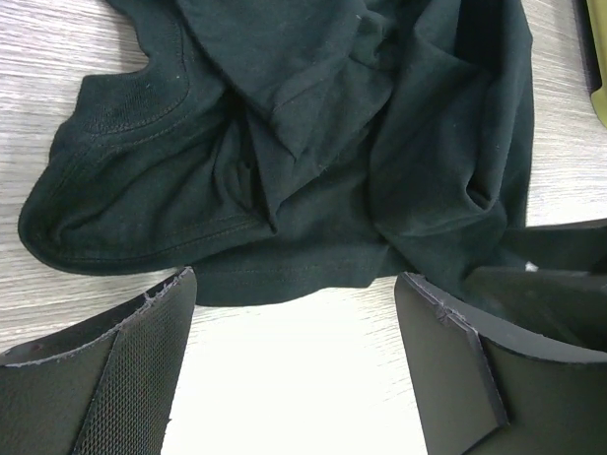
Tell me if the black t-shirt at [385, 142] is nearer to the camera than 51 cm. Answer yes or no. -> yes
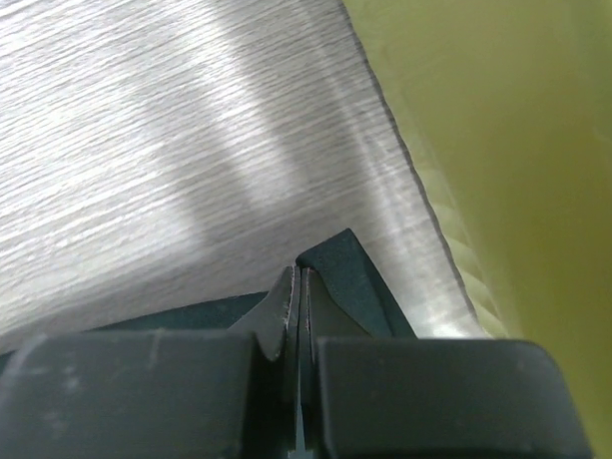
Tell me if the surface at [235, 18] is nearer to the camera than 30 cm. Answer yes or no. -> yes
